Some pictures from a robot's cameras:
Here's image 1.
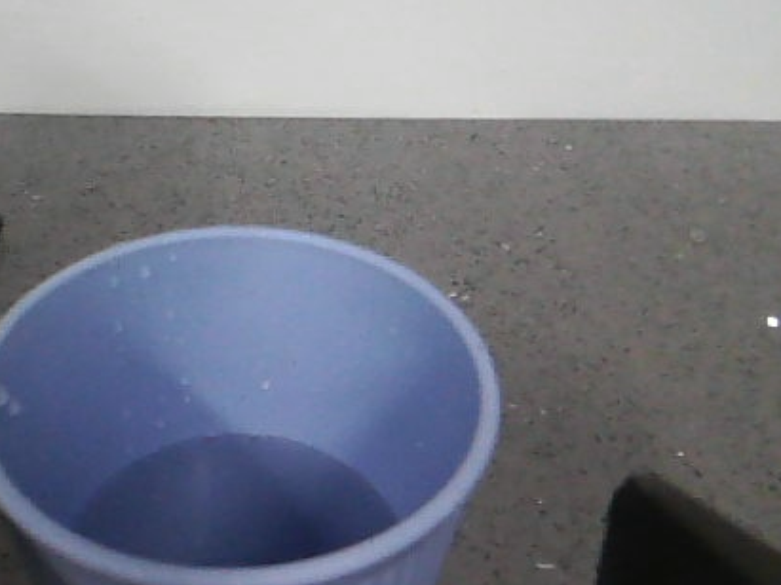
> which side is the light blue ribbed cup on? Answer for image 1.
left
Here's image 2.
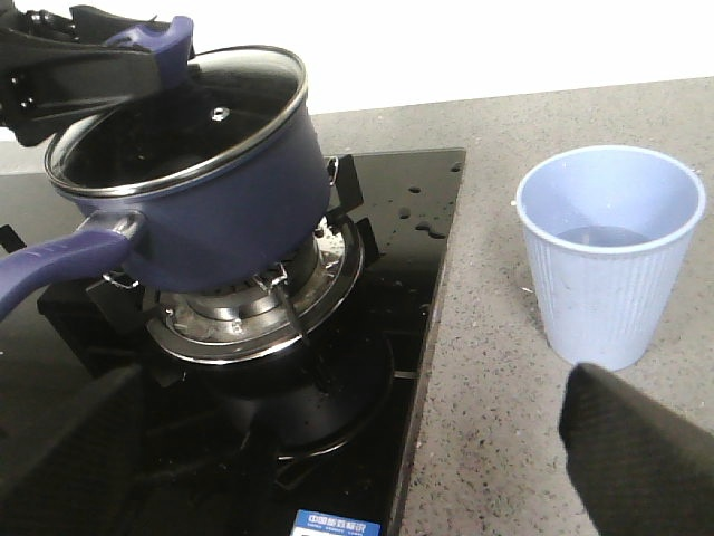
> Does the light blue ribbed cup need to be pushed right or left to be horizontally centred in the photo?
left
